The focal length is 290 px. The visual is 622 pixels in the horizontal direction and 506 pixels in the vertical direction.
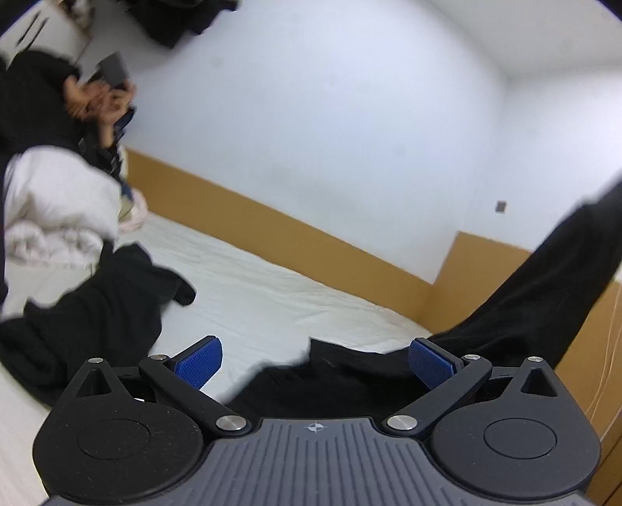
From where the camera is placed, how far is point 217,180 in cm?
115.8

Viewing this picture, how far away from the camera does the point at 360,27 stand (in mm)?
1098

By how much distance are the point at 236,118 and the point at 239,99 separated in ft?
0.29

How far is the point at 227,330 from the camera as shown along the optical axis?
0.57m

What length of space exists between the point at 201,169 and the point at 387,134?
90.4cm

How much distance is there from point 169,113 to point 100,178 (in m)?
0.59

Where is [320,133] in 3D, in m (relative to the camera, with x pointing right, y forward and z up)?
(0.022, 1.229, 0.601)

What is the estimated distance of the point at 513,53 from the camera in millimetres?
1192

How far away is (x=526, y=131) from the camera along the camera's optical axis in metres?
1.32

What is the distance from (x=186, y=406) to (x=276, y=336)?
23.83 inches

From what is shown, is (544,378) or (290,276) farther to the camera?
(290,276)

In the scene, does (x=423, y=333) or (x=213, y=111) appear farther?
(x=423, y=333)

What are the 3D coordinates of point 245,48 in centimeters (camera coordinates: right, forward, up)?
(-30.9, 99.2, 95.5)

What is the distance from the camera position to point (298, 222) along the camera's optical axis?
1322 millimetres

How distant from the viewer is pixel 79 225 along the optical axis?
1.574ft

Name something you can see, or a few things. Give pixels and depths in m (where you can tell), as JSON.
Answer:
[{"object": "black garment", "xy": [536, 295]}, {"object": "white bed sheet", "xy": [271, 288]}, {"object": "wooden panel", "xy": [295, 233], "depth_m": 1.328}, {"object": "white duvet", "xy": [58, 202]}]

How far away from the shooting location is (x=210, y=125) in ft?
3.53

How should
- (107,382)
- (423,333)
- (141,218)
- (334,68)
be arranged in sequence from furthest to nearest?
1. (423,333)
2. (334,68)
3. (141,218)
4. (107,382)
